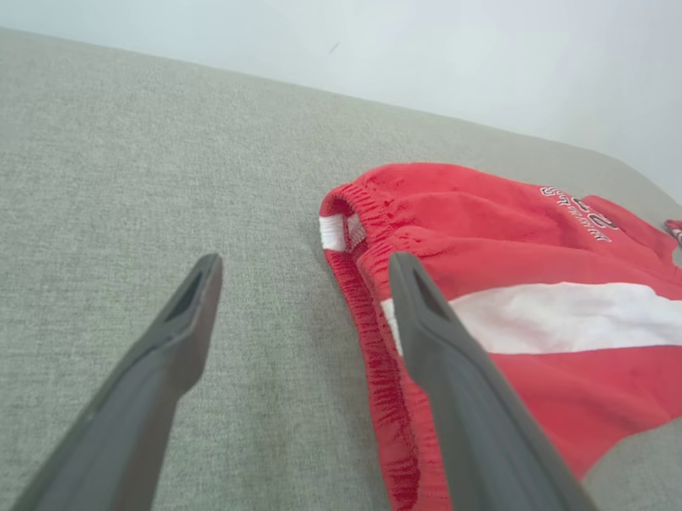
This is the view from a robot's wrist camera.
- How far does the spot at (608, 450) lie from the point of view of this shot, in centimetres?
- 21.9 centimetres.
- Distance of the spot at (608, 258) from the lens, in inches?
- 9.6 inches.
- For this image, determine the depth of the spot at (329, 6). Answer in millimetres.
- 515 millimetres.
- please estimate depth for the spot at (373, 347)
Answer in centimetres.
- 18.8 centimetres.
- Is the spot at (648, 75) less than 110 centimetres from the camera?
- Yes.
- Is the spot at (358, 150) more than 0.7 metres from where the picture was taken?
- No.
